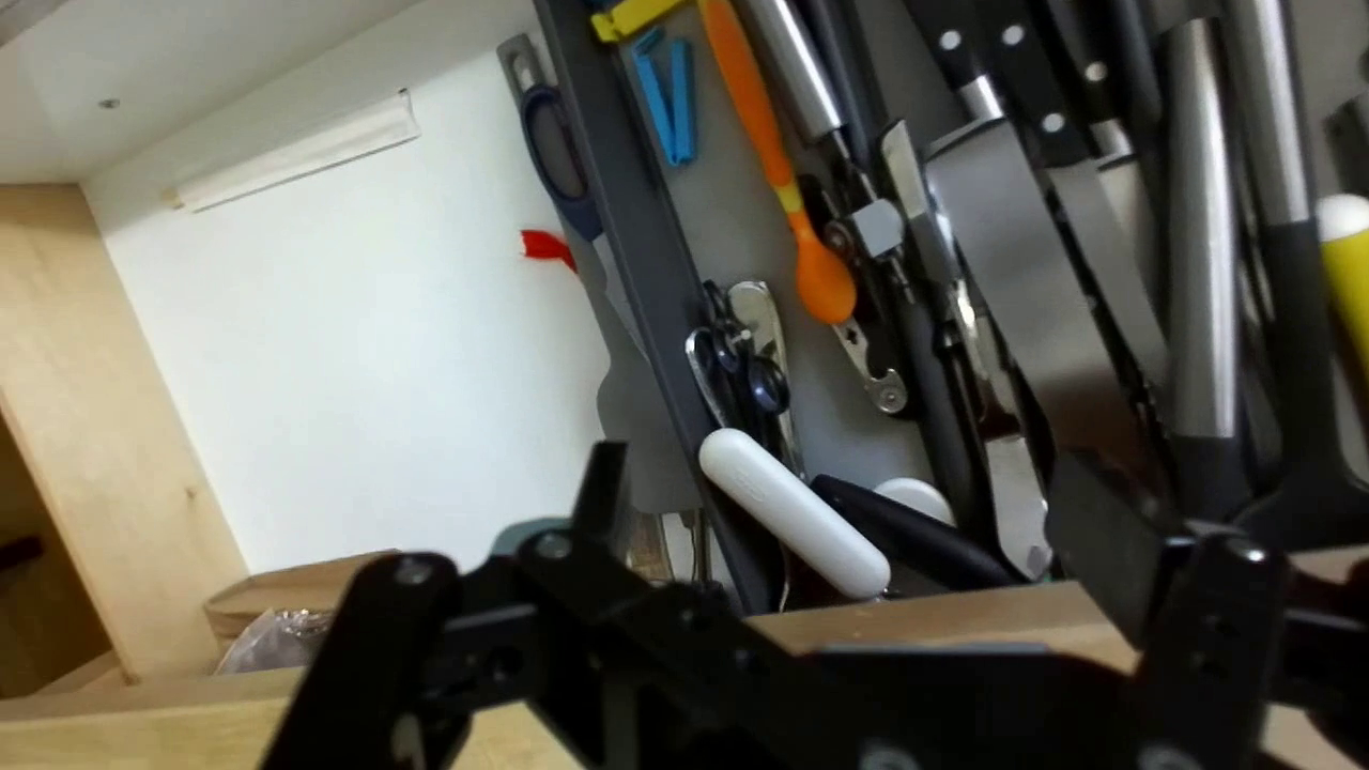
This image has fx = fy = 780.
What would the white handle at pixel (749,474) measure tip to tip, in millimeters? 110 mm
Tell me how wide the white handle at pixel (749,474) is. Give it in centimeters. 2.7 cm
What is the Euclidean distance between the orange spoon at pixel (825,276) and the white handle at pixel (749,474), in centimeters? 9.7 cm
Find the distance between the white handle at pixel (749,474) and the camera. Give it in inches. 14.4 in
